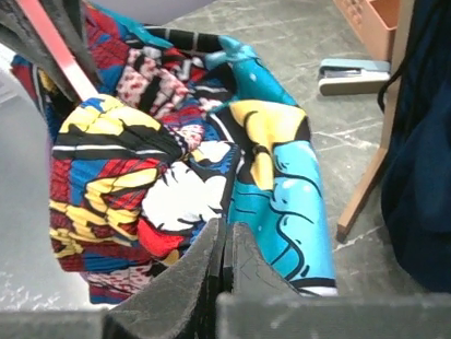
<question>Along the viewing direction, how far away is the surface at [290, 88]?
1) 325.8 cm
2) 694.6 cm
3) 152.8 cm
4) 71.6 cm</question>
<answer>4) 71.6 cm</answer>
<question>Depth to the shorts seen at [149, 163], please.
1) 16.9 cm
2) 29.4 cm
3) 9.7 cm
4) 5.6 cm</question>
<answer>1) 16.9 cm</answer>
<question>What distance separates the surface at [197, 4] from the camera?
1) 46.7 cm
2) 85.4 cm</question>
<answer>2) 85.4 cm</answer>
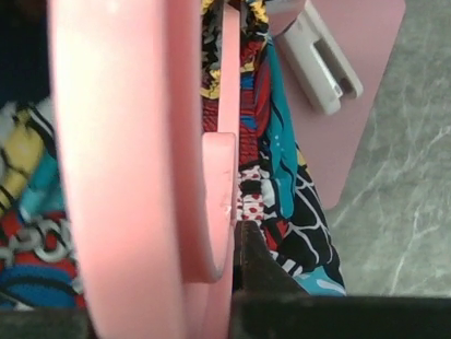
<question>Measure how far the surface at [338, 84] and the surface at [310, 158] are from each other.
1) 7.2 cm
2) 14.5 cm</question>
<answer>1) 7.2 cm</answer>
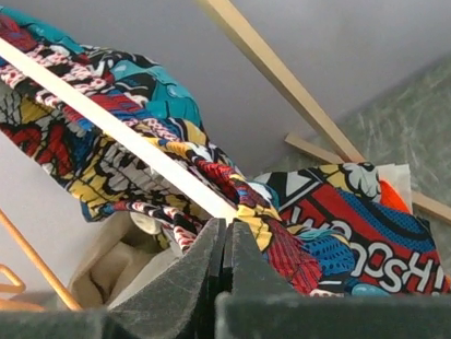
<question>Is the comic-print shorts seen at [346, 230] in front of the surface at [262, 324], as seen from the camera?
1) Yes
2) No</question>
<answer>2) No</answer>
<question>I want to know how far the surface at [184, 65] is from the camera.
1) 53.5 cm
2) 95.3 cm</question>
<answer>1) 53.5 cm</answer>
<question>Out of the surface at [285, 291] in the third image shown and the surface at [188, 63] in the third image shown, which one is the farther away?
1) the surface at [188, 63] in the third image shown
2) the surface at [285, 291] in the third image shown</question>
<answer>1) the surface at [188, 63] in the third image shown</answer>
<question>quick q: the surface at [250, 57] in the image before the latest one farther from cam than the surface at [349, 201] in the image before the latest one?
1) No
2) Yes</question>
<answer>1) No</answer>
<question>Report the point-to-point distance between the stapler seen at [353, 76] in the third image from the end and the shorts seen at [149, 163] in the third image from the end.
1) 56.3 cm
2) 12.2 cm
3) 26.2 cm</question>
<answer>1) 56.3 cm</answer>
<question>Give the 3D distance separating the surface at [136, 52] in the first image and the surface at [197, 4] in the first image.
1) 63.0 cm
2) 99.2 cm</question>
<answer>1) 63.0 cm</answer>
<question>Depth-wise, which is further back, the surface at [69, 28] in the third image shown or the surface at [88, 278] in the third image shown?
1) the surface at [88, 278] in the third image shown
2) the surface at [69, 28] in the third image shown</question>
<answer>1) the surface at [88, 278] in the third image shown</answer>
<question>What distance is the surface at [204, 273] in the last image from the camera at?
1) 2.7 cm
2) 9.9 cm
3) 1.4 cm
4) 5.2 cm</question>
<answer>2) 9.9 cm</answer>
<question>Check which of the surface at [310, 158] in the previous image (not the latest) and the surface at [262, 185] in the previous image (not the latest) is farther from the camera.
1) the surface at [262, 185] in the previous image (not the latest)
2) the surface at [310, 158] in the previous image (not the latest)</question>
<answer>2) the surface at [310, 158] in the previous image (not the latest)</answer>
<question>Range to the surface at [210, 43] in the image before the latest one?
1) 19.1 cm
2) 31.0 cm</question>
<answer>1) 19.1 cm</answer>
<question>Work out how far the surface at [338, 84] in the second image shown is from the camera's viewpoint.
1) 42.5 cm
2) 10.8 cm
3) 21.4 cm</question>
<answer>1) 42.5 cm</answer>
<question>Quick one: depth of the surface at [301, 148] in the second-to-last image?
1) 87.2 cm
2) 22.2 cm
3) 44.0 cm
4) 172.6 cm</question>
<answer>3) 44.0 cm</answer>
